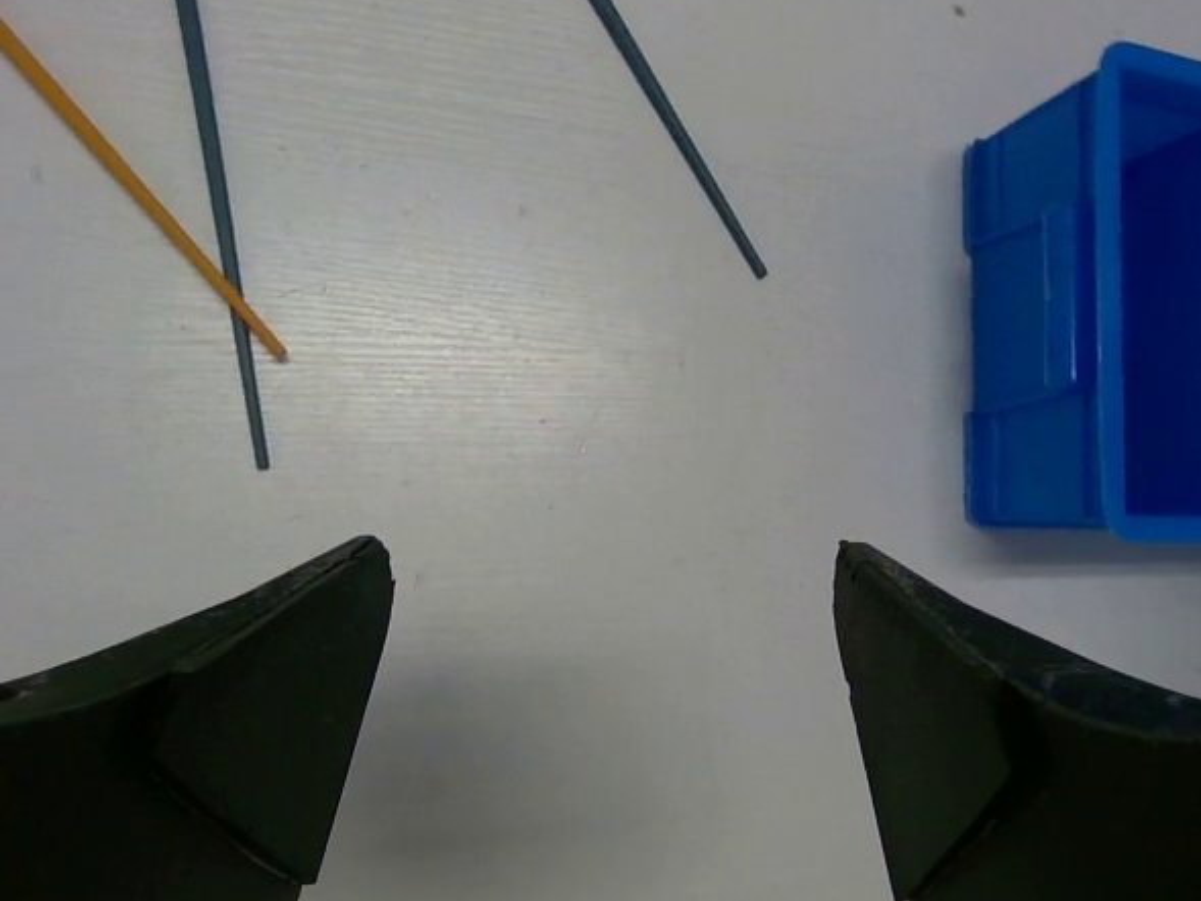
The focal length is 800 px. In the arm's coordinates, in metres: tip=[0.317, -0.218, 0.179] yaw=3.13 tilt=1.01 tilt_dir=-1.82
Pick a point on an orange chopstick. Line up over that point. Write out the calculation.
Orange chopstick: pixel (111, 164)
Spot straight below the gripper: (474, 547)
Error right in the picture ~ -0.128 m
Error up in the picture ~ 0.132 m
Picture right, in the arm's axes = (cos(yaw), sin(yaw)) = (cos(3.13), sin(3.13)) = (-1.000, 0.012)
Picture up, in the arm's axes = (-sin(yaw), cos(yaw)) = (-0.012, -1.000)
Move = error right * picture right + error up * picture up = -0.128 * (-1.000, 0.012) + 0.132 * (-0.012, -1.000) = (0.126, -0.134) m
Goal = tip + move = (0.317, -0.218) + (0.126, -0.134) = (0.443, -0.352) m
Length of the move = sqrt(0.126**2 + (-0.134)**2) = 0.184 m
Lined up already (within 0.02 m)? 0.184 >= 0.02, so no
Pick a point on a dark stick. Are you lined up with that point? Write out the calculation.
Dark stick: pixel (682, 143)
Spot straight below the gripper: (474, 547)
Error right in the picture ~ 0.084 m
Error up in the picture ~ 0.172 m
Picture right, in the arm's axes = (cos(yaw), sin(yaw)) = (cos(3.13), sin(3.13)) = (-1.000, 0.012)
Picture up, in the arm's axes = (-sin(yaw), cos(yaw)) = (-0.012, -1.000)
Move = error right * picture right + error up * picture up = 0.084 * (-1.000, 0.012) + 0.172 * (-0.012, -1.000) = (-0.086, -0.171) m
Goal = tip + move = (0.317, -0.218) + (-0.086, -0.171) = (0.231, -0.389) m
Length of the move = sqrt((-0.086)**2 + (-0.171)**2) = 0.191 m
Lined up (within 0.02 m)? 0.191 >= 0.02, so no
